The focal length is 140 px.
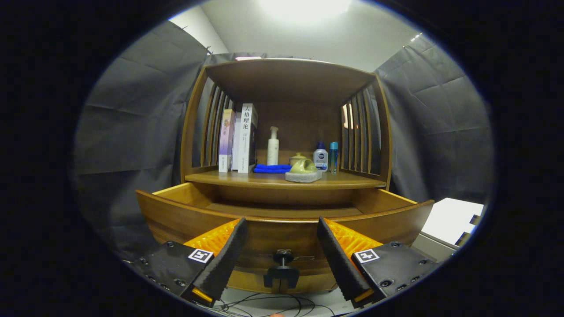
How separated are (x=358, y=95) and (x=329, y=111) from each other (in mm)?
222

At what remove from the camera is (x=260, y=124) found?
65.6 cm

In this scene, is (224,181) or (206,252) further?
(224,181)

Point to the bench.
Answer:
(352,180)

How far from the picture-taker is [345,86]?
0.427 m

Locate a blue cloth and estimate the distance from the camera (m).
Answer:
(272,168), 0.499 m

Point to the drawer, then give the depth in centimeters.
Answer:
(283, 220), 14.2 centimeters

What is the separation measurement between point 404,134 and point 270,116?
1.006 meters

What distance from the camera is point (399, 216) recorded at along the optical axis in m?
0.141

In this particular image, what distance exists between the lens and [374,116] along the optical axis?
3.385 feet

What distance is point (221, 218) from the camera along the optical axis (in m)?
0.142

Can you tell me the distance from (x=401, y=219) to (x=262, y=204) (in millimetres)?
410

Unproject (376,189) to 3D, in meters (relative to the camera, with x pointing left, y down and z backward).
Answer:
(-0.243, 0.079, -0.324)

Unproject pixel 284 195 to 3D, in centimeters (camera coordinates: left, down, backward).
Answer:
(0.3, 12.1, -47.4)

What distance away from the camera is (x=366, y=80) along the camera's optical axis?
35.3 centimetres

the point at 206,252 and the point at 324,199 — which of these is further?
the point at 324,199

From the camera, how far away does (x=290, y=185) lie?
0.314 m

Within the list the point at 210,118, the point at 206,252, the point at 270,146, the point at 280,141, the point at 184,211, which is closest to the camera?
the point at 206,252

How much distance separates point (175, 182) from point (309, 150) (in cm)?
85.6

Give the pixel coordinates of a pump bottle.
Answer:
(273, 145)

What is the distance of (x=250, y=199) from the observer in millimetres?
476
